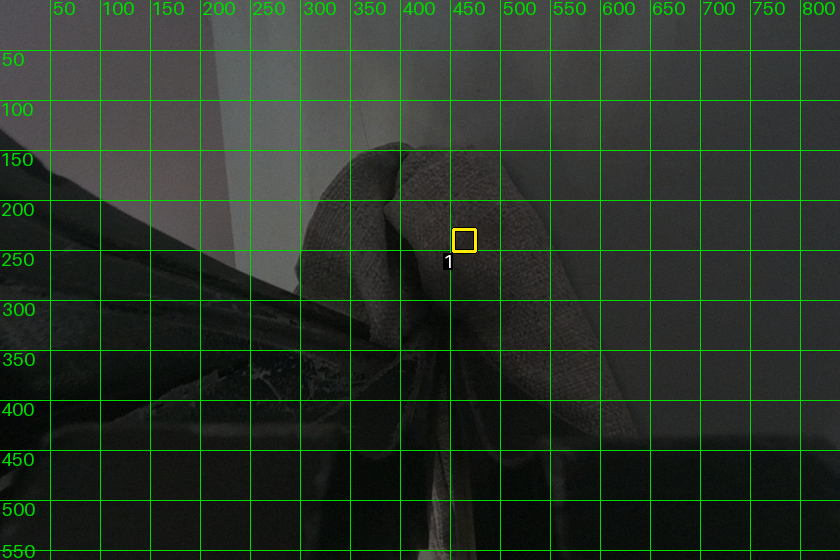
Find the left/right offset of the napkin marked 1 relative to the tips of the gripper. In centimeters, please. 0.5 right
